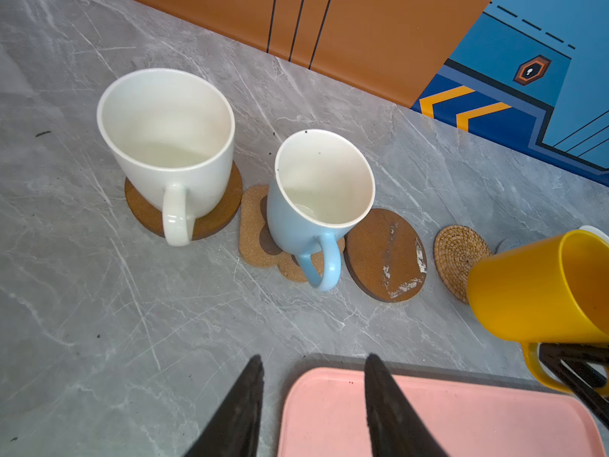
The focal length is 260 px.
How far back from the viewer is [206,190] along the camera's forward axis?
0.198m

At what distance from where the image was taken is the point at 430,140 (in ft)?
1.406

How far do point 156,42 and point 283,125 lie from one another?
19.3 cm

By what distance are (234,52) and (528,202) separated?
547mm

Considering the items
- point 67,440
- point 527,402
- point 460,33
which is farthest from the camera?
point 460,33

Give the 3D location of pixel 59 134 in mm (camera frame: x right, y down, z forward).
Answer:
(-245, -88, 266)

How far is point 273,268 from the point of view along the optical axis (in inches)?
10.75

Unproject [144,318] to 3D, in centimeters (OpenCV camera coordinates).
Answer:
(-13.7, 7.2, 22.8)

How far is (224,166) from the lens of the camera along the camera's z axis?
192 mm

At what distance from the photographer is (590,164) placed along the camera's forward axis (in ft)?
1.765

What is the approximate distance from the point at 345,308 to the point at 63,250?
0.264m

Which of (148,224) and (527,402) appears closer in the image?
(148,224)

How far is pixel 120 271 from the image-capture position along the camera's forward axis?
0.236m

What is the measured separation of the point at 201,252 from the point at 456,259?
12.59 inches

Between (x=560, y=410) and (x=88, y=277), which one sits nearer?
(x=88, y=277)

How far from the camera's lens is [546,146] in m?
0.514

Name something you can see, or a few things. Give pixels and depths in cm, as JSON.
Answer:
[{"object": "yellow mug", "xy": [551, 284], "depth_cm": 19.1}, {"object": "tray", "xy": [433, 419], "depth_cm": 25.7}, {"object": "woven rattan coaster", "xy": [458, 258], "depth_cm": 34.1}, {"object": "white cup", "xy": [165, 130], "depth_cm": 22.1}]

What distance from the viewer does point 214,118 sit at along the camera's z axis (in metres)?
0.208
